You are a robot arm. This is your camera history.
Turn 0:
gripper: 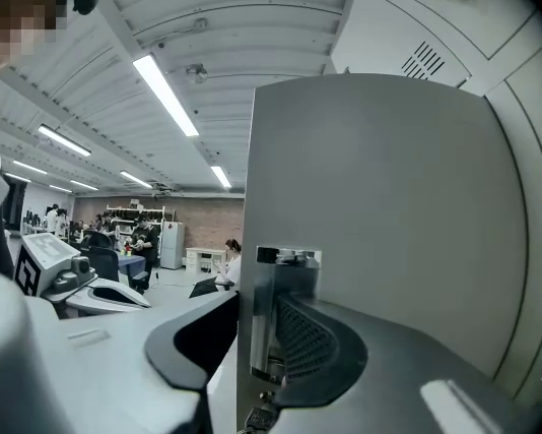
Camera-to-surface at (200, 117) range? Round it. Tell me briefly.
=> Close to 6 ft.
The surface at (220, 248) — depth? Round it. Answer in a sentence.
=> It's 16 ft away.
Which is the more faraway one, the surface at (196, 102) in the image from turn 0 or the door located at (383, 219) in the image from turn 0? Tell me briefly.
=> The surface at (196, 102) in the image from turn 0.
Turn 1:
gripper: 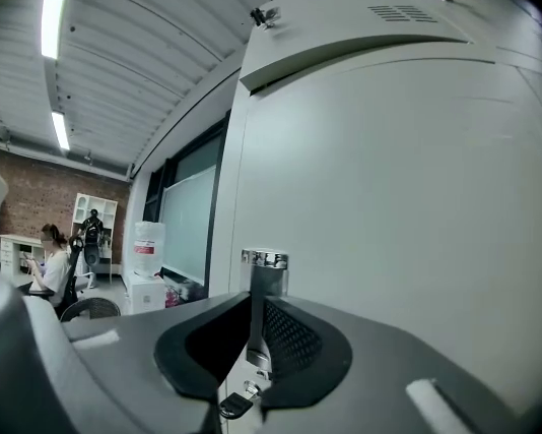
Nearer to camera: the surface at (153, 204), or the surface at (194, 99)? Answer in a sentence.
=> Pretty sure it's the surface at (194, 99).
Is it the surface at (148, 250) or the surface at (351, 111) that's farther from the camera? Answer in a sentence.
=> That's the surface at (148, 250).
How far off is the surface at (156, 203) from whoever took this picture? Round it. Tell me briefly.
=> Around 7 ft.
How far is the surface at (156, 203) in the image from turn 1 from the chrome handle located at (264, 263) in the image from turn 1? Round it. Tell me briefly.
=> Looks like 9 ft.
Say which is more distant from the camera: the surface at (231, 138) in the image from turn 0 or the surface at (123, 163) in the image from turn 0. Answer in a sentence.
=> I think the surface at (123, 163) in the image from turn 0.
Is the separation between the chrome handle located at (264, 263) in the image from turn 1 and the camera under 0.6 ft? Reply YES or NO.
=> YES
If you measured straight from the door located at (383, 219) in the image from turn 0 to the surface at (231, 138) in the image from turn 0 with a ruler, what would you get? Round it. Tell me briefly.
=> Estimated: 9 ft.
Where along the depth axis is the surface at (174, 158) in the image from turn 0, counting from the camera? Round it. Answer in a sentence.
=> It's about 10 ft away.
